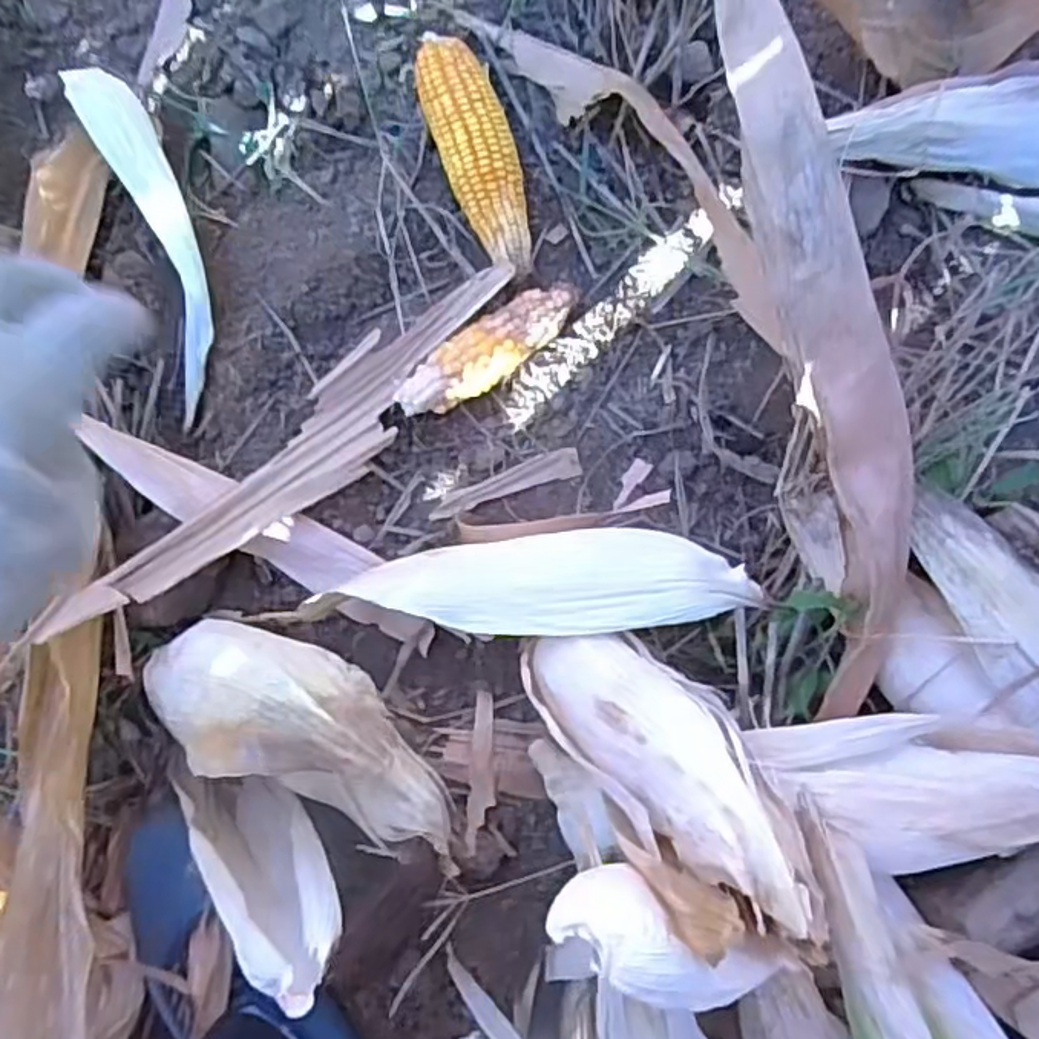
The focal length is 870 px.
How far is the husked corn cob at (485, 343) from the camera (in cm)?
49.9
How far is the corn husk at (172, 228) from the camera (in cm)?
55.5
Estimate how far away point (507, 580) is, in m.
0.443
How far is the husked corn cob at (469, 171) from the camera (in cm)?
50.9
